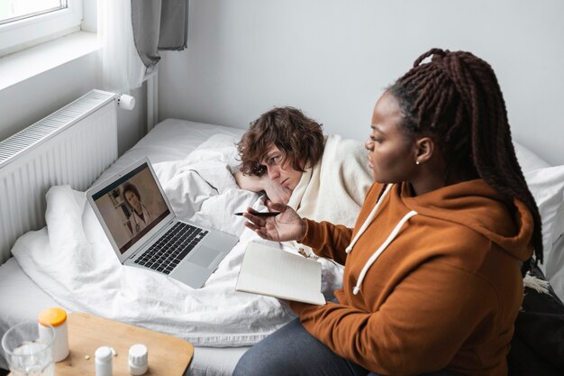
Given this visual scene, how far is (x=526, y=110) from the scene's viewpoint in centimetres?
214

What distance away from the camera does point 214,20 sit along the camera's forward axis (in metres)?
2.30

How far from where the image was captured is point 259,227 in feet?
4.63

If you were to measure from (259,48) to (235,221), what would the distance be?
92 centimetres

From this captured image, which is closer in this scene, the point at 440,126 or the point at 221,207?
the point at 440,126

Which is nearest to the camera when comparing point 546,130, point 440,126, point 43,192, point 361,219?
point 440,126

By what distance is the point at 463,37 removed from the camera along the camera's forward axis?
209 cm

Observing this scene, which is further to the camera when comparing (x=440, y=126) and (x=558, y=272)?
(x=558, y=272)

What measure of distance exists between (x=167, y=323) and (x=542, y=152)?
1610 mm

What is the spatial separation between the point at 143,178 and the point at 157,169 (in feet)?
0.91

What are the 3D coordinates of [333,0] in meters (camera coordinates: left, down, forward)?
(-0.20, -0.72, 2.16)

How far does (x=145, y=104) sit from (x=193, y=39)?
343 millimetres

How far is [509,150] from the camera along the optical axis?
1.00 m

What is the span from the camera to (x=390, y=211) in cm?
114

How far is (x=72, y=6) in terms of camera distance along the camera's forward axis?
2012 millimetres

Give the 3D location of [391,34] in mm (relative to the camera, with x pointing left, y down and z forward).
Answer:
(-419, -587, 2152)

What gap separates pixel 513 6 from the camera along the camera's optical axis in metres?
2.01

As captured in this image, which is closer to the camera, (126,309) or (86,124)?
(126,309)

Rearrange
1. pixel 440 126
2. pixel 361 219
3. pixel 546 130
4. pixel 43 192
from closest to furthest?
pixel 440 126 < pixel 361 219 < pixel 43 192 < pixel 546 130

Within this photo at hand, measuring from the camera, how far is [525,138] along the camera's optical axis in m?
2.17

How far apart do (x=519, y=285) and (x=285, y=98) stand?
152 centimetres

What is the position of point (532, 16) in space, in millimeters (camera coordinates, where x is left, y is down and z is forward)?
(-897, -612, 2010)

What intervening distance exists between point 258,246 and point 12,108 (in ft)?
2.63
